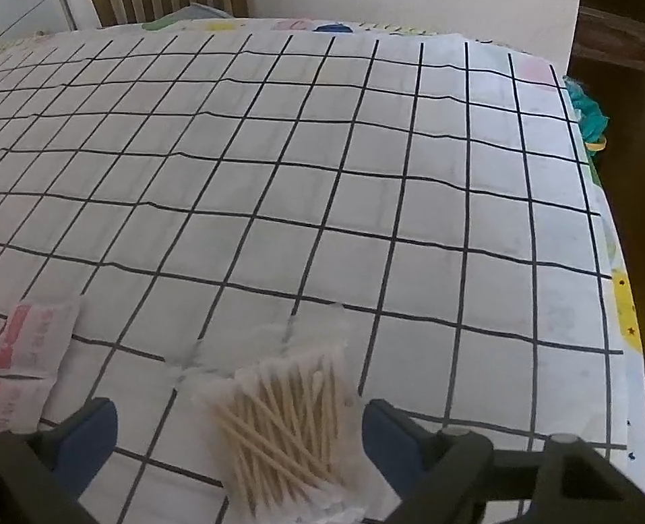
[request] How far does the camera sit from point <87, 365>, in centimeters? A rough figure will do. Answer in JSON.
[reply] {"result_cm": 22}
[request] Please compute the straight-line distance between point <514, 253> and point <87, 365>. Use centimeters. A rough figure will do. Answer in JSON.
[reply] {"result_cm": 22}
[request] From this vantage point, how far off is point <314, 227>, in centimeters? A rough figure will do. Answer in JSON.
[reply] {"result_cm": 27}
